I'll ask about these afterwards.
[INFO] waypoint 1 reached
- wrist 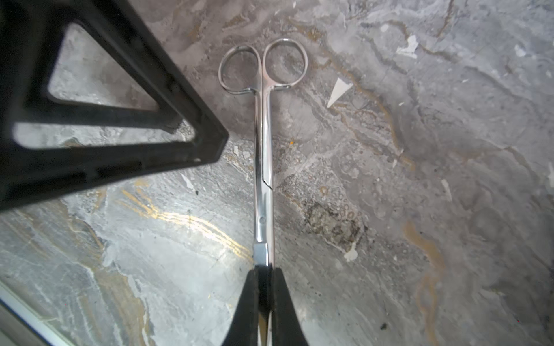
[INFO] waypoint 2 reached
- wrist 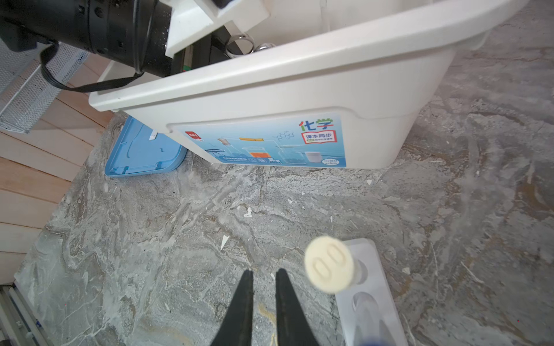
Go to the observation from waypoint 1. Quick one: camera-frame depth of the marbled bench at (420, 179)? The camera sees the marbled bench at (420, 179) at a depth of 11.4 cm.
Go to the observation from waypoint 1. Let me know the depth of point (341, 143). From the lens, point (341, 143) is about 12.0 cm away.
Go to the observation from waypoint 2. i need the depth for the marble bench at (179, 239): The marble bench at (179, 239) lies at roughly 29.9 cm from the camera.
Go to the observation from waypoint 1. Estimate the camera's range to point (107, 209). Judging by eye, point (107, 209) is 13.4 cm from the camera.
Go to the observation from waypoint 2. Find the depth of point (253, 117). Point (253, 117) is at a depth of 16.3 cm.
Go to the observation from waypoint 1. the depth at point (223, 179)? Seen from the camera, point (223, 179) lies at a depth of 12.6 cm.
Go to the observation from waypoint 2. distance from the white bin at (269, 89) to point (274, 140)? The vector from the white bin at (269, 89) to point (274, 140) has a length of 6.9 cm.
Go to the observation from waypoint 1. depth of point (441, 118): The depth of point (441, 118) is 11.4 cm.
